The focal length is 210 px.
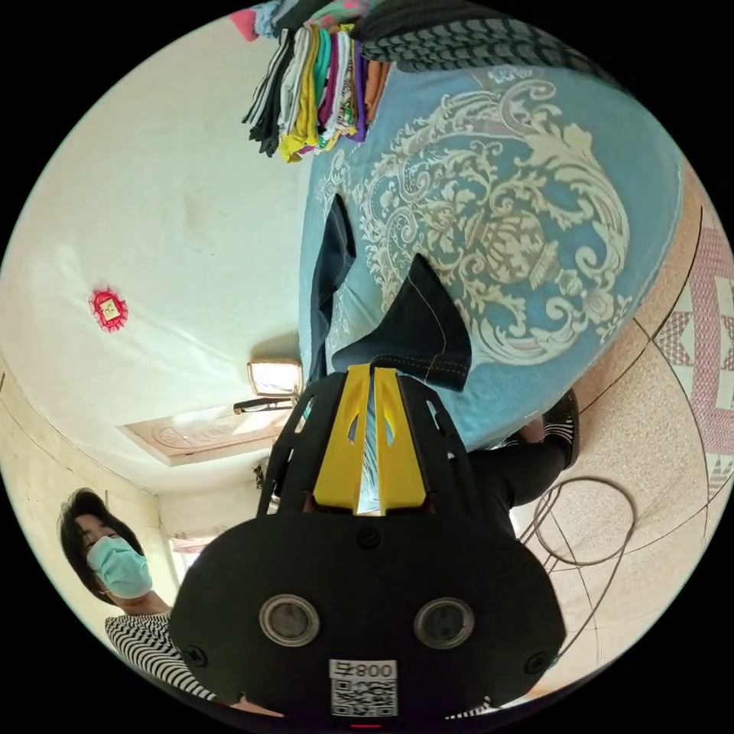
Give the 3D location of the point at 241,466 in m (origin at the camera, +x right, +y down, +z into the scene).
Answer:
(-1.818, 1.315, 2.542)

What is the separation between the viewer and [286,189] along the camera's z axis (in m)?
0.646

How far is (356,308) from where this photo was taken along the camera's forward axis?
19.04 inches

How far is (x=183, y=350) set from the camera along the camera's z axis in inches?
38.89

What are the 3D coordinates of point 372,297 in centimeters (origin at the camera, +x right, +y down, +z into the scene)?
(0.5, -15.1, 40.8)

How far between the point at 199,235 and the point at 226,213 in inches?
5.99

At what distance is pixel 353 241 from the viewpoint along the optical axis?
424mm

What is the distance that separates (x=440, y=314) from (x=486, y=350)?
70 millimetres

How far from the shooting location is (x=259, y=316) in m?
1.076

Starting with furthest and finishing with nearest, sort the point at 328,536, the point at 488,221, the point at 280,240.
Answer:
the point at 280,240, the point at 488,221, the point at 328,536

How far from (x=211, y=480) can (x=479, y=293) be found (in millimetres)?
4061

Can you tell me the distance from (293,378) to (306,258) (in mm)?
846

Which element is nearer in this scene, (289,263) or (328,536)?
(328,536)

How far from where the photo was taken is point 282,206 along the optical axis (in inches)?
27.48

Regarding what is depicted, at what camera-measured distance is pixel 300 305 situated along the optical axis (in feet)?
3.486

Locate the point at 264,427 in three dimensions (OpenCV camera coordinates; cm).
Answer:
(-117.8, 61.0, 217.8)

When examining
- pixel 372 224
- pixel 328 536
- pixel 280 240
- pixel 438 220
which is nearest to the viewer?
pixel 328 536

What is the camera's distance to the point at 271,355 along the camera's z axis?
133.3 cm

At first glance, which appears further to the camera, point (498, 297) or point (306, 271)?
point (306, 271)

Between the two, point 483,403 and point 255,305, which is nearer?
point 483,403

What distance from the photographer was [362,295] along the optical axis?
444mm

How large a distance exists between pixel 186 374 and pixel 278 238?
1080 mm

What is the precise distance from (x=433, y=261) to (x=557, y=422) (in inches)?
23.36
